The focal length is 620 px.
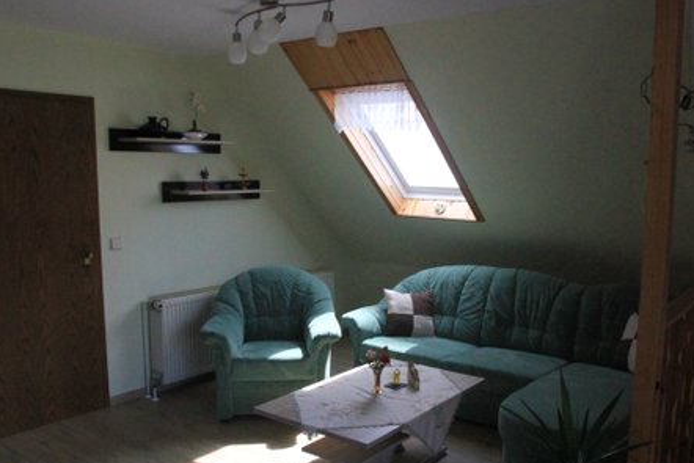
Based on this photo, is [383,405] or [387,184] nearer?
[383,405]

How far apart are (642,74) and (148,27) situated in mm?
2759

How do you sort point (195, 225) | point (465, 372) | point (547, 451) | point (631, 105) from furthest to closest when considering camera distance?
point (195, 225) → point (465, 372) → point (631, 105) → point (547, 451)

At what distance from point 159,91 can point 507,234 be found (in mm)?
2747

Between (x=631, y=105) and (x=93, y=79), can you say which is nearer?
(x=631, y=105)

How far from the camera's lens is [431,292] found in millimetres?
4786

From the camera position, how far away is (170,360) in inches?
176

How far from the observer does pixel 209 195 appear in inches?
188

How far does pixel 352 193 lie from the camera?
5.24 meters

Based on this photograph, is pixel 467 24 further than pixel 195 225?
No

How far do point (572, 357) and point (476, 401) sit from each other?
0.76 m

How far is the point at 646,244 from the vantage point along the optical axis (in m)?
2.42

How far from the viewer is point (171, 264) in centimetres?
467

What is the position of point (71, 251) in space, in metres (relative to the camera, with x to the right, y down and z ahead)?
(-1.75, 0.14, 4.10)

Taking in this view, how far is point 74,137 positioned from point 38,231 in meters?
0.63

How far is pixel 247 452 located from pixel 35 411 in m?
1.43

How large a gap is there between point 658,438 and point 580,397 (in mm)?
671

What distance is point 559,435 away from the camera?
8.76 feet

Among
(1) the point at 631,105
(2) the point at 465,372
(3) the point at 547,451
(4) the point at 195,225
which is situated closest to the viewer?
(3) the point at 547,451

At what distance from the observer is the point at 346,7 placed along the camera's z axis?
3127mm

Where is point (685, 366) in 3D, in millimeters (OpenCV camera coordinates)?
(1641, 654, 2869)

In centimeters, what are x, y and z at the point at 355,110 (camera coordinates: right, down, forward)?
(6, -83, 434)

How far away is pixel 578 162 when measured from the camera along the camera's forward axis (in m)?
3.79
